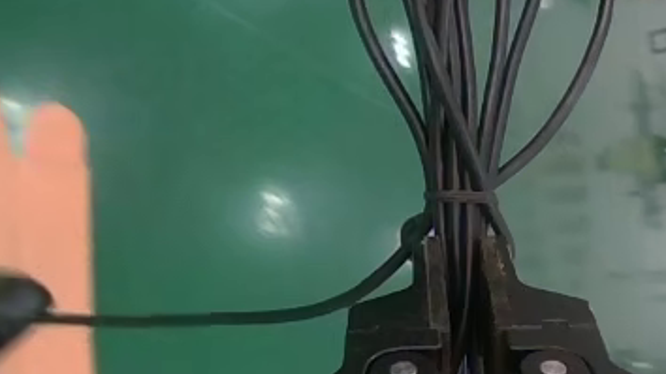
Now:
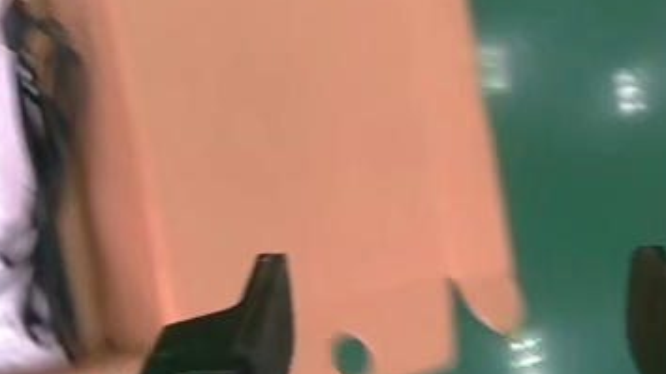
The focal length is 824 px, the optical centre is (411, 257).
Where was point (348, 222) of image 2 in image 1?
out of view
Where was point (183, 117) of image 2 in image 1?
out of view
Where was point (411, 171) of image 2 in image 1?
out of view
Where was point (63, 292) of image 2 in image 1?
out of view
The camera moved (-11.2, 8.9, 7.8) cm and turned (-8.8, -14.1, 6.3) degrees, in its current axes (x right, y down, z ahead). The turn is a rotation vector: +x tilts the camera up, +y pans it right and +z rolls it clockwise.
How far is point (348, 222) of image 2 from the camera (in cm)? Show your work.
In image 1: out of view, so can't triangulate
Estimated depth ~ 43.0 cm
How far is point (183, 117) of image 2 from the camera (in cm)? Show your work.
In image 1: out of view, so can't triangulate
Estimated depth ~ 36.8 cm
